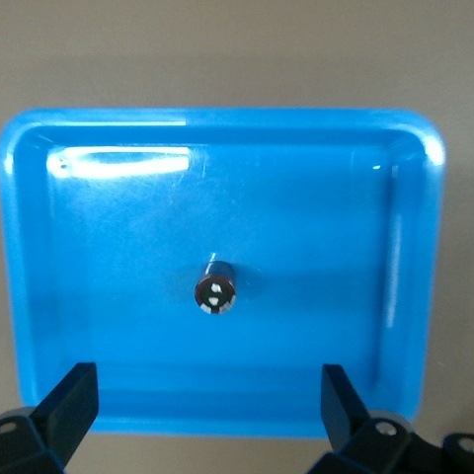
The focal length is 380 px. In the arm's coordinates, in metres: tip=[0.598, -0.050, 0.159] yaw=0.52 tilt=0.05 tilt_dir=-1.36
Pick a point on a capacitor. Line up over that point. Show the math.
Capacitor: pixel (215, 292)
Where the gripper would land: (222, 302)
Offset right in the image ≈ -0.004 m
Offset up in the image ≈ 0.008 m
Image right, in the arm's axes = (cos(yaw), sin(yaw)) = (cos(0.52), sin(0.52)) = (0.868, 0.497)
Image up, in the arm's axes = (-sin(yaw), cos(yaw)) = (-0.497, 0.868)
Move = offset right × image right + offset up × image up = -0.004 × (0.868, 0.497) + 0.008 × (-0.497, 0.868) = (-0.007, 0.005) m
Goal = tip + move = (0.598, -0.050) + (-0.007, 0.005) = (0.591, -0.045) m
Length of the move = √((-0.007)² + 0.005²) = 0.009 m
Lined up before the move (within 0.02 m)? 0.009 < 0.02, so yes
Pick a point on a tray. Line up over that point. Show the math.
Tray: pixel (24, 295)
Where the gripper would land: (222, 302)
Offset right in the image ≈ -0.159 m
Offset up in the image ≈ 0.004 m
Image right, in the arm's axes = (cos(yaw), sin(yaw)) = (cos(0.52), sin(0.52)) = (0.868, 0.497)
Image up, in the arm's axes = (-sin(yaw), cos(yaw)) = (-0.497, 0.868)
Move = offset right × image right + offset up × image up = -0.159 × (0.868, 0.497) + 0.004 × (-0.497, 0.868) = (-0.140, -0.076) m
Goal = tip + move = (0.598, -0.050) + (-0.140, -0.076) = (0.458, -0.126) m
Length of the move = √((-0.140)² + (-0.076)²) = 0.159 m
Lined up before the move (within 0.02 m)? 0.159 ≥ 0.02, so no
